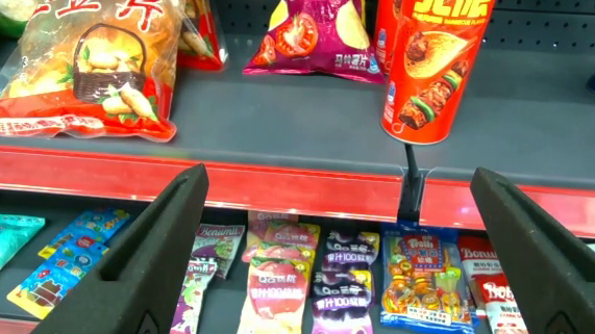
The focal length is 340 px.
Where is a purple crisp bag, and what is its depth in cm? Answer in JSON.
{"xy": [343, 287], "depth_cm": 65.3}
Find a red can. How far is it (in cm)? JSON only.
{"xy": [440, 24], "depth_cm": 25.1}
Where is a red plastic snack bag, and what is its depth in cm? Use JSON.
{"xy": [89, 90], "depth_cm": 30.9}
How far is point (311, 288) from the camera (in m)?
0.657
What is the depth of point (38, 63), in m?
0.325
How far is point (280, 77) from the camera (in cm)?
41.4
